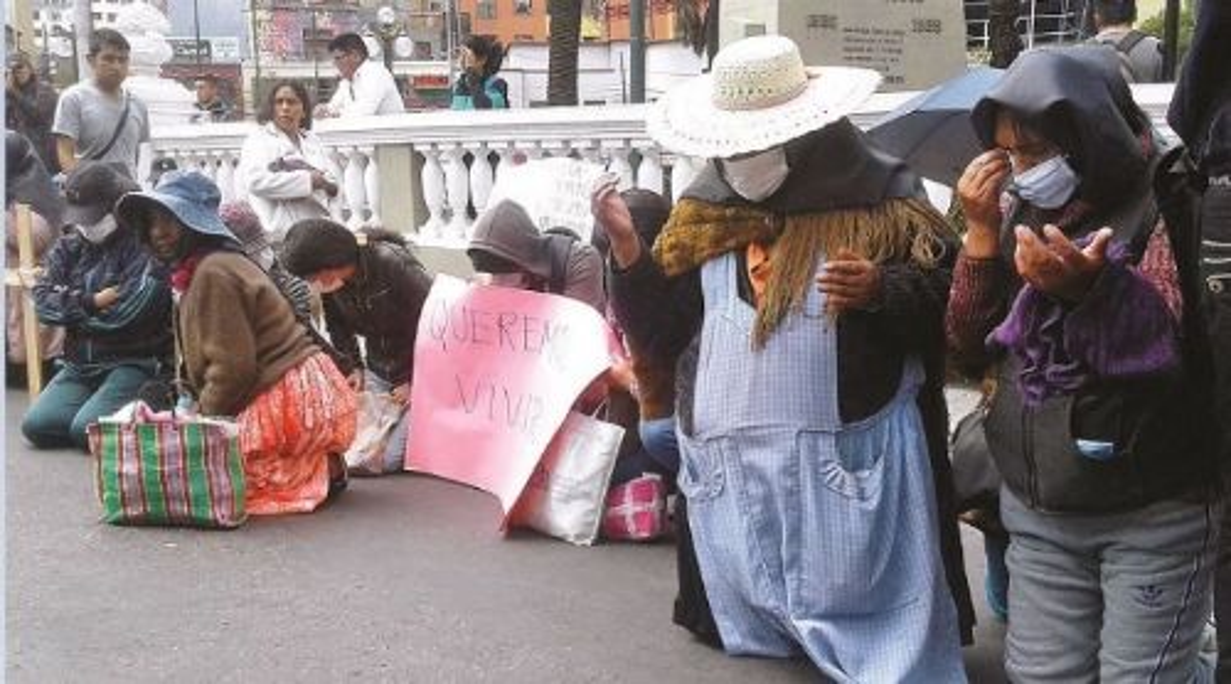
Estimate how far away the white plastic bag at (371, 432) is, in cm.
580.5
